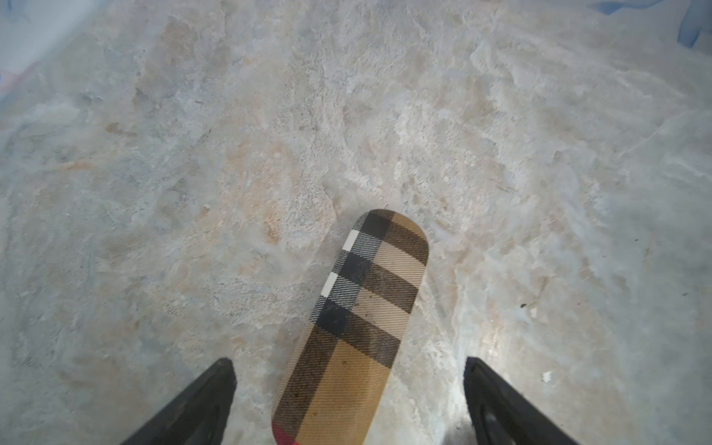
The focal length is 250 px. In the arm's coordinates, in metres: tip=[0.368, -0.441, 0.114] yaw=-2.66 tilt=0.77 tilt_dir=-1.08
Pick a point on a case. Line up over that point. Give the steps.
Case: pixel (366, 308)
Spot straight below the gripper: (352, 345)
Error right in the picture ~ 0.010 m
Error up in the picture ~ 0.021 m
Picture right, in the arm's axes = (cos(yaw), sin(yaw)) = (cos(-2.66), sin(-2.66)) = (-0.886, -0.463)
Picture up, in the arm's axes = (-sin(yaw), cos(yaw)) = (0.463, -0.886)
Move = error right * picture right + error up * picture up = 0.010 * (-0.886, -0.463) + 0.021 * (0.463, -0.886) = (0.001, -0.023) m
Target = tip + move = (0.368, -0.441) + (0.001, -0.023) = (0.369, -0.464) m
Length of the move = sqrt(0.001**2 + (-0.023)**2) = 0.023 m
Lined up before moving (within 0.02 m)? 0.023 >= 0.02, so no
